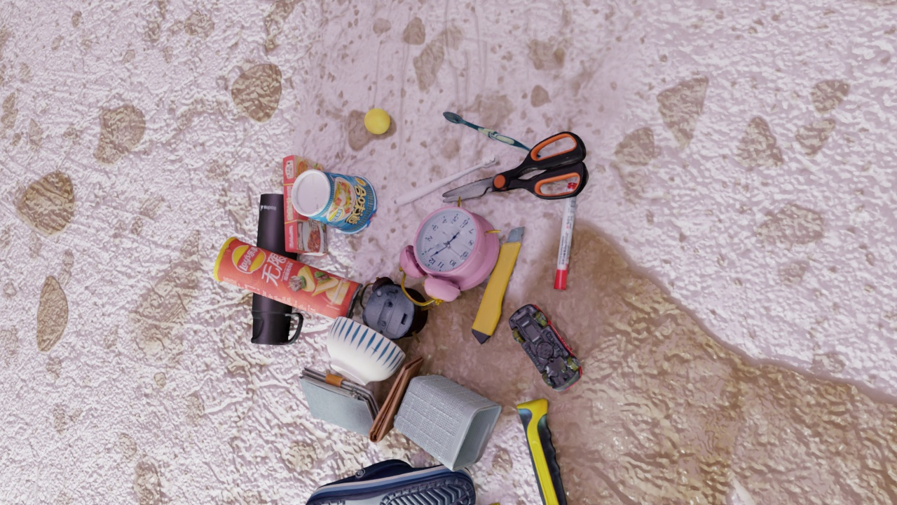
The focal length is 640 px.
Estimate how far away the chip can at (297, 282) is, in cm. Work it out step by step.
Edge pixels: (217, 255), (354, 305)
True size across the line of sight ≈ 22.2 cm
Size in the image = √((354 - 217)² + (305 - 255)²) = 146 px
Depth = focal length × true size / size in the image = 640 × 22.2 / 146 = 97.3 cm
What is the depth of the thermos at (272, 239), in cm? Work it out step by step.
Edge pixels: (279, 193), (276, 344)
True size across the line of sight ≈ 24.7 cm
Size in the image = √((279 - 276)² + (344 - 193)²) = 151 px
Depth = focal length × true size / size in the image = 640 × 24.7 / 151 = 104.7 cm
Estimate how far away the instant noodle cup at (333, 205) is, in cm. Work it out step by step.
Edge pixels: (291, 201), (377, 201)
True size across the line of sight ≈ 13.2 cm
Size in the image = 377 - 291 = 86 px
Depth = focal length × true size / size in the image = 640 × 13.2 / 86 = 98.2 cm
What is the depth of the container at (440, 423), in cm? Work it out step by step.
Edge pixels: (401, 400), (487, 443)
True size across the line of sight ≈ 13.2 cm
Size in the image = √((487 - 401)² + (443 - 400)²) = 96 px
Depth = focal length × true size / size in the image = 640 × 13.2 / 96 = 88.0 cm
